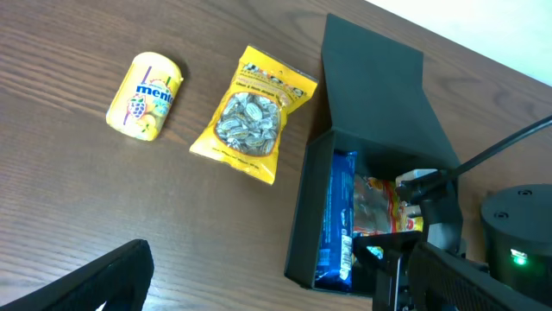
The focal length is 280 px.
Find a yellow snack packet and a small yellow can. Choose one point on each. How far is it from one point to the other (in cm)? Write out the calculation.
Yellow snack packet: at (271, 89), depth ≈ 36.3 cm
Small yellow can: at (147, 93), depth ≈ 30.2 cm
Offset in the image plane ≈ 13.4 cm
Depth offset = 36.3 - 30.2 = 6.1 cm
Total distance = sqrt(offset in the image plane^2 + depth offset^2) = sqrt(13.4^2 + 6.1^2) = 14.7 cm
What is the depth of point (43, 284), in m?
0.287
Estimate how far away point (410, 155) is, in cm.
37.0
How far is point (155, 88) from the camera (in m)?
0.308
